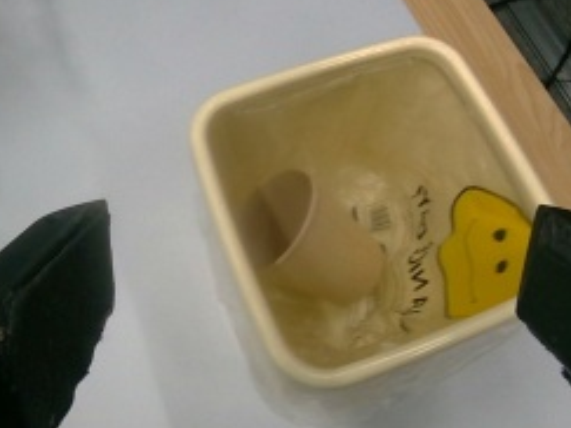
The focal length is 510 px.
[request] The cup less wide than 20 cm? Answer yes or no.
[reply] Yes.
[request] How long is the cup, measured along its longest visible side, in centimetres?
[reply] Roughly 10.2 cm.
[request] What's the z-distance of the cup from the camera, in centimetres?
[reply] Roughly 29.9 cm.
